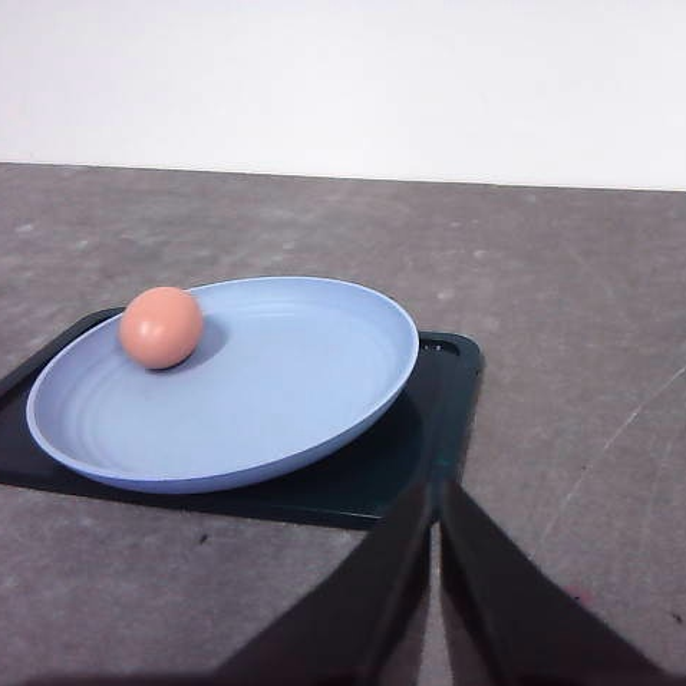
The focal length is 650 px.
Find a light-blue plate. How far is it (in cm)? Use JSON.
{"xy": [300, 359], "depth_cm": 38.9}
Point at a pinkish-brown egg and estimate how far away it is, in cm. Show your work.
Location: (160, 330)
Edges: (142, 364), (180, 289)
Apparent size = √((180 - 142)² + (364 - 289)²) = 84 px
Real size ≈ 5.0 cm
Depth = focal length · real size / apparent size = 650 · 5.0 / 84 = 38.7 cm
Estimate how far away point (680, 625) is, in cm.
24.4
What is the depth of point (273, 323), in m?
0.422
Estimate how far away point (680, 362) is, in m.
0.402
